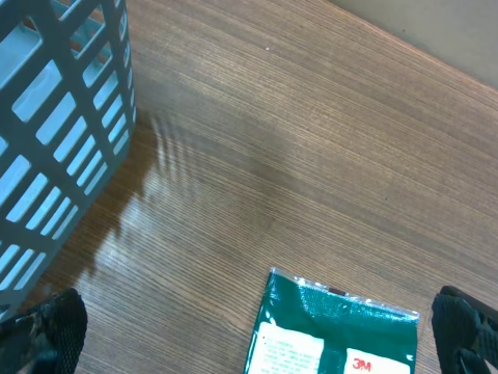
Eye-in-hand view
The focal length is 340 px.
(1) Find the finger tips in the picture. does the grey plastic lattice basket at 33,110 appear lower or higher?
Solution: In the picture, the grey plastic lattice basket at 33,110 appears higher than the finger tips.
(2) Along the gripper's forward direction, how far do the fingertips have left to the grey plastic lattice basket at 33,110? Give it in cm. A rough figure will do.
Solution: The grey plastic lattice basket at 33,110: 7 centimetres.
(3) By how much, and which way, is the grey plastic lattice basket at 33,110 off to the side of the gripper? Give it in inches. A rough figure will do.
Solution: Probably 4 inches to the left.
